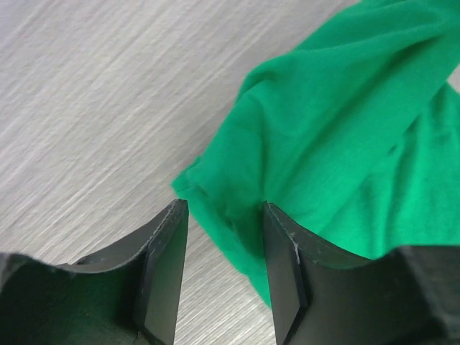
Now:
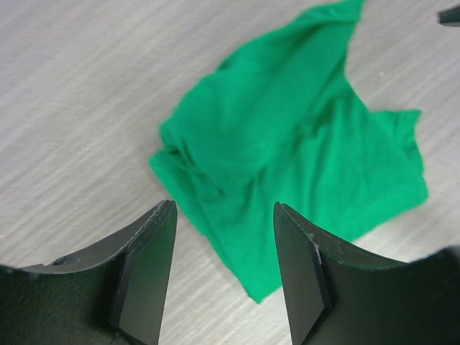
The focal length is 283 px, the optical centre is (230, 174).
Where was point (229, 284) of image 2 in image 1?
hidden
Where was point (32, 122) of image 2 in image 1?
[48, 140]
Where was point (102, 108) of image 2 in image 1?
[119, 120]
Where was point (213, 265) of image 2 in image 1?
[256, 306]
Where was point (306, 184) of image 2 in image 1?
[379, 215]
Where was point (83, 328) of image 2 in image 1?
on the gripper
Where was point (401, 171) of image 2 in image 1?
out of view
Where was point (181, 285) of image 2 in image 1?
[217, 329]
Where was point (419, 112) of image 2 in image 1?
out of view
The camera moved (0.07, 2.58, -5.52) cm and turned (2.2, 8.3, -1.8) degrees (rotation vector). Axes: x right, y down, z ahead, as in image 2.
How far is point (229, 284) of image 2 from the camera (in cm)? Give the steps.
In image 1: hidden, so can't triangulate
Depth ≈ 27.4 cm
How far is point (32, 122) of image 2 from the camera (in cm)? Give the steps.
In image 1: (48, 140)
Lens distortion: small
With the camera's turn undone = (48, 140) rotated by (-2.2, -8.3, 1.8) degrees = (-14, 141)
Disparity in x = -14 - 32 = -46 px
Pixels from centre = -14 - 230 = -244 px
Depth = (focal length × move right - pixels from centre × move ahead) / disparity = (283 × 0.07 - (-244) × (-5.52)) / (-46) = (19.81 - 1346.88) / (-46) = -1327.07 / (-46) = 28.8 cm
